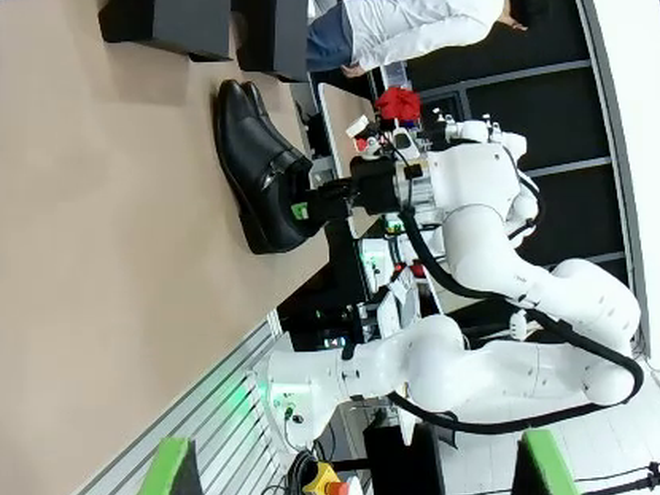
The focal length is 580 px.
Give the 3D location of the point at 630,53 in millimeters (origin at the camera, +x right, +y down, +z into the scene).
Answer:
(2106, -1416, 3564)

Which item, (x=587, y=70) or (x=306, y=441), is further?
(x=587, y=70)

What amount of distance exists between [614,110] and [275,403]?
11.972 feet

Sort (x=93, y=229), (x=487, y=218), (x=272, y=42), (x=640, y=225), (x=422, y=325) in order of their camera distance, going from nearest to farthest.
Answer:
(x=93, y=229), (x=487, y=218), (x=272, y=42), (x=422, y=325), (x=640, y=225)

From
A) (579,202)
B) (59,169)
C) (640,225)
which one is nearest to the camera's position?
(59,169)

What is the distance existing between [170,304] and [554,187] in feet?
13.58

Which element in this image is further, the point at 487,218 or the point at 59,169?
the point at 487,218

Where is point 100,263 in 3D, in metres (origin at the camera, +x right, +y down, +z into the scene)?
(-0.215, 0.013, 0.513)

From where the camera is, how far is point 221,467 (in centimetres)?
89.3

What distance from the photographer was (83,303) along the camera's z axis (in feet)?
1.56

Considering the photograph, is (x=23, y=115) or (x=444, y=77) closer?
(x=23, y=115)

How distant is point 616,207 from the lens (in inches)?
161.71

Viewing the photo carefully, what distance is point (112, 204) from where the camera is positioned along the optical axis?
0.55 metres

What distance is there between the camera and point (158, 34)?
0.57 m

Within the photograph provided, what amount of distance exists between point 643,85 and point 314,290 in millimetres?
2976

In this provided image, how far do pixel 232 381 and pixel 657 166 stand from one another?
376.0 cm

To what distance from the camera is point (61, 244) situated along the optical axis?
463 mm

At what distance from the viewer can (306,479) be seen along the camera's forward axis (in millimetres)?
1158

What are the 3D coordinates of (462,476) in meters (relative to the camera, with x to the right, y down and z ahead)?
(0.820, 1.429, 3.347)

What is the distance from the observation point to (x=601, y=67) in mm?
3753

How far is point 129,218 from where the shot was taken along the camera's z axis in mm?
576

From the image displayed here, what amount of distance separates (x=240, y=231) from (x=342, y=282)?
1318 mm

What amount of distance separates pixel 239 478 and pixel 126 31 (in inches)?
28.78
